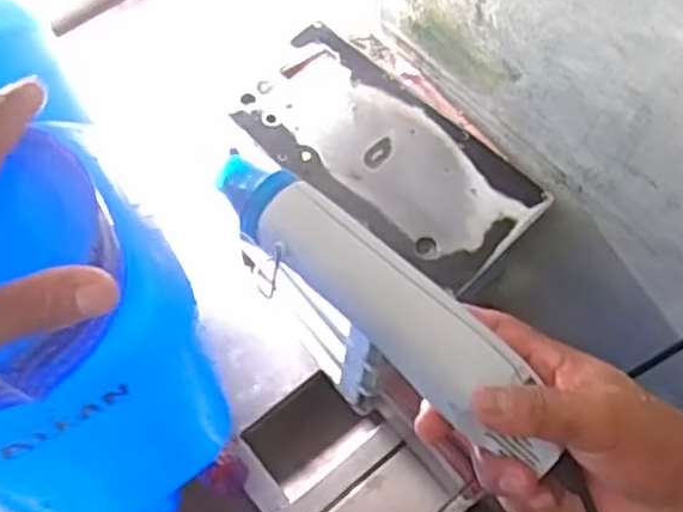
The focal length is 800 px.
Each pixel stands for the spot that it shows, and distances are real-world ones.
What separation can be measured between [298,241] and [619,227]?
0.889 ft

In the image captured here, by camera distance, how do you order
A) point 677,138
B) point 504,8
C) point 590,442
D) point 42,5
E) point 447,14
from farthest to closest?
point 42,5
point 447,14
point 504,8
point 677,138
point 590,442

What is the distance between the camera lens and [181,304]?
433mm

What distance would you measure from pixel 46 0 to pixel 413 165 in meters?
0.61

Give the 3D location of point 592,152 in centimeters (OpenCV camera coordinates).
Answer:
(17.2, -7.1, 54.3)

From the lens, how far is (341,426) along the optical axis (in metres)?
0.80

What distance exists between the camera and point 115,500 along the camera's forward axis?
0.59m

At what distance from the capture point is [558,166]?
583 millimetres

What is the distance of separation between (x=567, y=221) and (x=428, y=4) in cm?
19.6

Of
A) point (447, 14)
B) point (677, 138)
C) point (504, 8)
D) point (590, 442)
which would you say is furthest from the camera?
point (447, 14)

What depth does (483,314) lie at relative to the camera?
41.3 cm

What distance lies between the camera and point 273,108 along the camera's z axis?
613 millimetres

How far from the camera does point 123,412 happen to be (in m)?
0.44

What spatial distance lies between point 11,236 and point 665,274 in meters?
0.42

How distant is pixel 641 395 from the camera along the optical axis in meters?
0.36

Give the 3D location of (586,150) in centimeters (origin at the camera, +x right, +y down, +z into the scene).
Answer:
(16.9, -7.3, 54.7)

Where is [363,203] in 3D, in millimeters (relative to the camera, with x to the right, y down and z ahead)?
(16, -37, 571)

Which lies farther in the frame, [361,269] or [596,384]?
[361,269]

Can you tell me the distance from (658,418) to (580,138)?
0.797 feet

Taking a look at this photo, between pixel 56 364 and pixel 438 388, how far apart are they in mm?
176

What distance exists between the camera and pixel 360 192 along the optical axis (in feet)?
1.89

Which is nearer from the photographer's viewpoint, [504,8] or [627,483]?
[627,483]

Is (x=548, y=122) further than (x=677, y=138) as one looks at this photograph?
Yes
